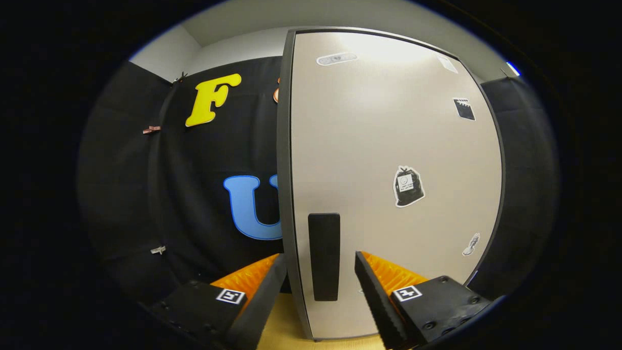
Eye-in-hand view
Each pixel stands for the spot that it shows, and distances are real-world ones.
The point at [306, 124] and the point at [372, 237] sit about 16 centimeters from each other.
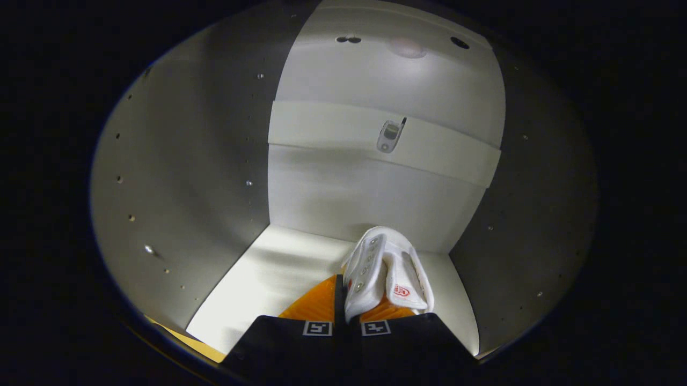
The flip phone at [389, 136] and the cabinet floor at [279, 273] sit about 24 centimeters from each other.
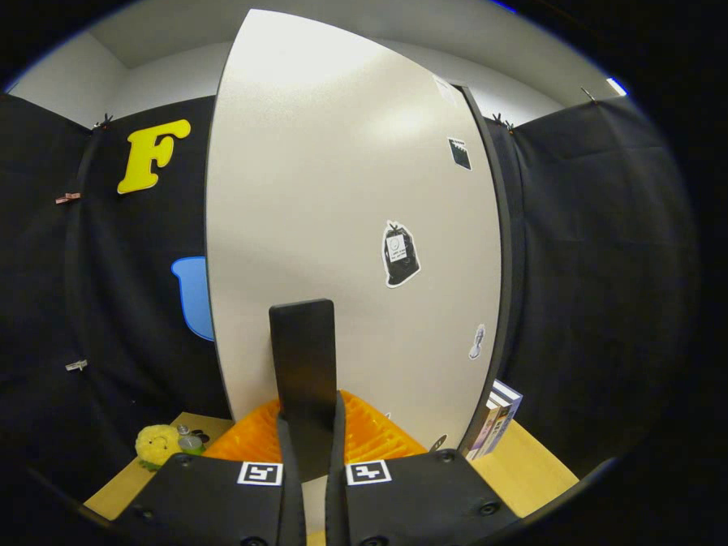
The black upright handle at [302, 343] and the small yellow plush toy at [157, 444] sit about 64 centimeters from each other.
